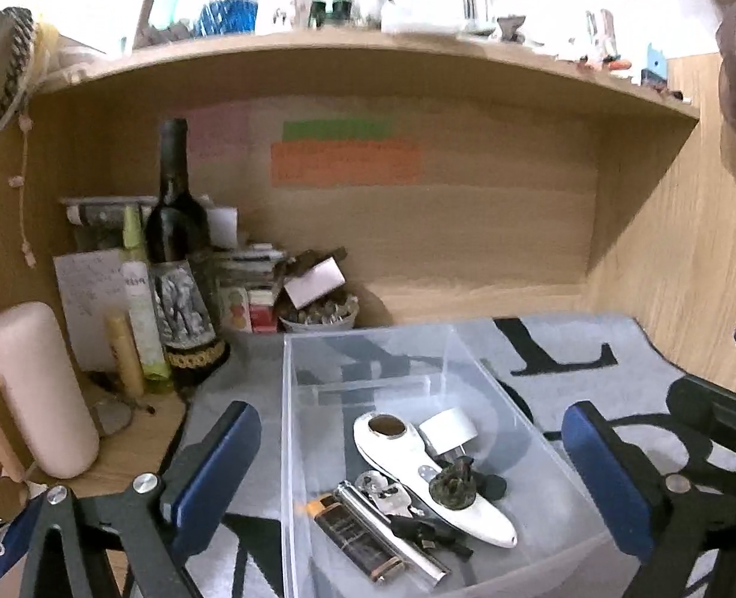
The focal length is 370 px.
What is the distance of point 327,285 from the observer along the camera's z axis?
458 millimetres

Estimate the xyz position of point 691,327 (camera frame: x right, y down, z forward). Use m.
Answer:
(0.415, 0.037, 0.341)

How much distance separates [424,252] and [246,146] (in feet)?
0.98

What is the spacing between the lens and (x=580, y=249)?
0.56m

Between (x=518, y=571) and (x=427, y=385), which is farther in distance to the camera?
(x=427, y=385)

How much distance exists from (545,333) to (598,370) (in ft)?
0.34

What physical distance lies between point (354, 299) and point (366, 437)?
250 millimetres

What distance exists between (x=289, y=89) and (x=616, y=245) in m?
0.54

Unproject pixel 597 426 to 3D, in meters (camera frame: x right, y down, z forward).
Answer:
(0.062, 0.035, 0.082)

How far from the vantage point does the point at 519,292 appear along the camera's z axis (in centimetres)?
57.6

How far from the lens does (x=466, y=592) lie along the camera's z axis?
0.11 m

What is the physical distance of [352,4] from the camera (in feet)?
1.05

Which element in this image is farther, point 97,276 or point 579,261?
point 579,261

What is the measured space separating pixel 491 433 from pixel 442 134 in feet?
1.31

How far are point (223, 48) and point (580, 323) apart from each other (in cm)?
56.0

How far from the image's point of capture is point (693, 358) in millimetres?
335

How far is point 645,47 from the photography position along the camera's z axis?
0.30 m

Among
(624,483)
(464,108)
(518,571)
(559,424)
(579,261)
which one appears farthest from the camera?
(579,261)

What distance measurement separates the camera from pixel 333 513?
0.22 m

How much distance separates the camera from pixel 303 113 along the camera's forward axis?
449 mm

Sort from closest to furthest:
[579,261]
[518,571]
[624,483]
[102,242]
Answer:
[624,483], [518,571], [102,242], [579,261]

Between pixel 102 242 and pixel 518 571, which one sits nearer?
pixel 518 571

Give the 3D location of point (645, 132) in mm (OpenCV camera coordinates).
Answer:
(394, -247, 382)
